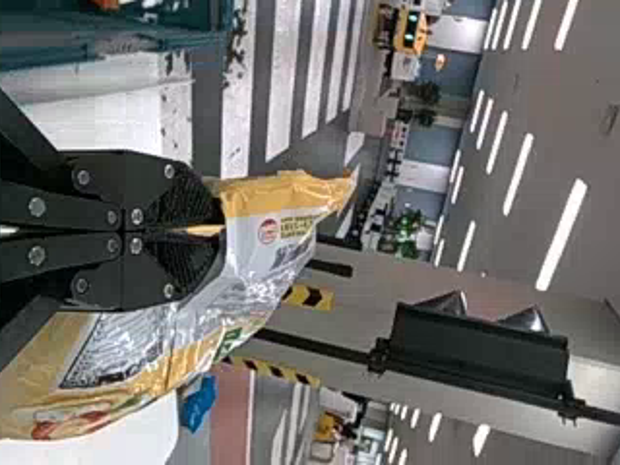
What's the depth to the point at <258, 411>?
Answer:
about 4.78 meters
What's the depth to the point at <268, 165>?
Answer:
about 3.37 meters
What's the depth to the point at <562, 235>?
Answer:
about 3.79 meters
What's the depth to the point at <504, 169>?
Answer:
about 6.74 meters
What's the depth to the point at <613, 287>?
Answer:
about 2.78 meters
